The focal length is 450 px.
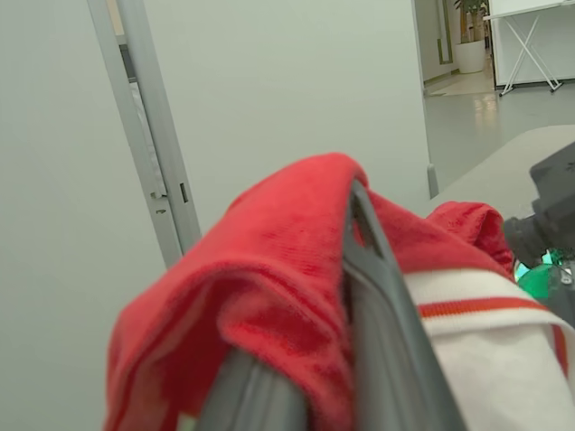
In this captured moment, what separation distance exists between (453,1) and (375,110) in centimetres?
391.9

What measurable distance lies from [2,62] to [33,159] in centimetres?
12.7

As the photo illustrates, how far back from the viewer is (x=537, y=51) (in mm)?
3426

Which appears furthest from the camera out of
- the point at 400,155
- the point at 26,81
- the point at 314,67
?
the point at 400,155

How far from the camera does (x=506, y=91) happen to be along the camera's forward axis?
3.720 m

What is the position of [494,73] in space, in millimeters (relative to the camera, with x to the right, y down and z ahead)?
(1854, -1259, 3726)

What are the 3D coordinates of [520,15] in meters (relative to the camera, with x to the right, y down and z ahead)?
(1.930, -1.647, 3.382)

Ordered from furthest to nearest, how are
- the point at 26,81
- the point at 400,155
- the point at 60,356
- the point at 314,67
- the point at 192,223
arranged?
the point at 400,155, the point at 314,67, the point at 192,223, the point at 60,356, the point at 26,81

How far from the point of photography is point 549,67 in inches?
134.72

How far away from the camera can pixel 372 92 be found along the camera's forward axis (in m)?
1.178

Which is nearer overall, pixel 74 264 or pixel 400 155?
pixel 74 264

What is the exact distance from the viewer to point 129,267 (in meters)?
0.713

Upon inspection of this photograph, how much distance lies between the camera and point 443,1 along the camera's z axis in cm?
434.0

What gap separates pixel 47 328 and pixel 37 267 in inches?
3.35

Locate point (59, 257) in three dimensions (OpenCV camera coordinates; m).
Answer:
(-0.311, 0.056, 0.633)

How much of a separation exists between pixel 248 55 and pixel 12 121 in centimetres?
43.0

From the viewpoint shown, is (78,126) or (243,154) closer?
(78,126)

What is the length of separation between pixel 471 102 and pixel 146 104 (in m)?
3.497

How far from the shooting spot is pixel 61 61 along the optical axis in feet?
1.985

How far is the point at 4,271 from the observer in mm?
584

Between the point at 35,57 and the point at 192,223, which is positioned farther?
the point at 192,223

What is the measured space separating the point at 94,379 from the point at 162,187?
301mm

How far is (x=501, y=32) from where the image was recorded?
351.8 cm
